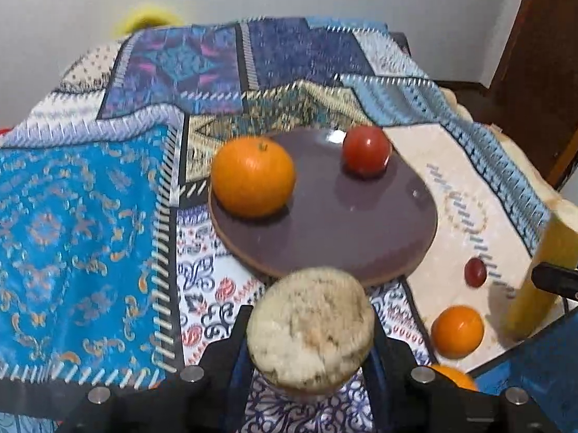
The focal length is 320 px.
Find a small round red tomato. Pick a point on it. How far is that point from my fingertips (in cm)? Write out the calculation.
Where the fingertips would meet: at (308, 315), depth ≈ 13.1 cm
Small round red tomato: at (367, 149), depth ≈ 28.1 cm
Ahead = object depth − fingertip depth = 28.1 − 13.1 = 15.0 cm
Right of the fingertips ≈ 5.3 cm
Down from the fingertips ≈ -11.0 cm
Straight-line distance = √(ahead² + right² + down²) = √(15.0² + 5.3² + (-11.0)²) = 19.3 cm
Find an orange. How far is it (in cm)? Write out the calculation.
Position in the image: (252, 170)
Edge pixels: (211, 177), (295, 177)
Span in the image = 295 − 211 = 84 px
Real span ≈ 6.4 cm
Depth = focal length × real span / span in the image = 320 × 6.4 / 84 = 24.4 cm
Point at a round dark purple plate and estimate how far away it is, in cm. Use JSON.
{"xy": [373, 229], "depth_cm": 26.5}
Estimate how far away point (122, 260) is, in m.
0.22
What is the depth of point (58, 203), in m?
0.22
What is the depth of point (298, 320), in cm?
9.1
